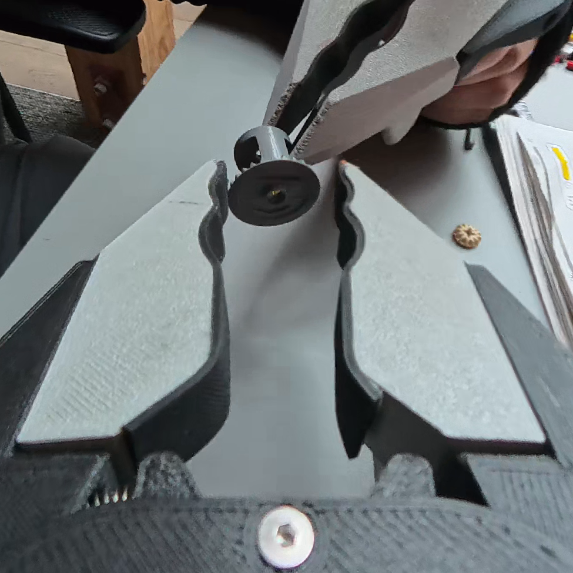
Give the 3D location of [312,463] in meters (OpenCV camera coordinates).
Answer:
(0.009, 0.058, 0.171)

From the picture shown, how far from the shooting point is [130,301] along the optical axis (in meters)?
0.086

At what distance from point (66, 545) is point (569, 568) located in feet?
0.168

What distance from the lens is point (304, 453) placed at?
17.2 centimetres

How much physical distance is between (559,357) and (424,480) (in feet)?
0.108

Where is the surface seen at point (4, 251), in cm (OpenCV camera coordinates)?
(-20.0, -2.7, 33.2)

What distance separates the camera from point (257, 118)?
255mm

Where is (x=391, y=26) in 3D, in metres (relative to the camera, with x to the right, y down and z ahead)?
(0.042, -0.104, 0.175)

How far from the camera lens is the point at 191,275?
9.1 centimetres

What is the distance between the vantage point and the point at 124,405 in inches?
2.77

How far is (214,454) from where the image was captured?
0.169m

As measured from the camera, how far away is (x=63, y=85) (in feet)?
4.048

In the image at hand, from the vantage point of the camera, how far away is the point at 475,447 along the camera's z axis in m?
0.067

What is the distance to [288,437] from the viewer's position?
0.174m
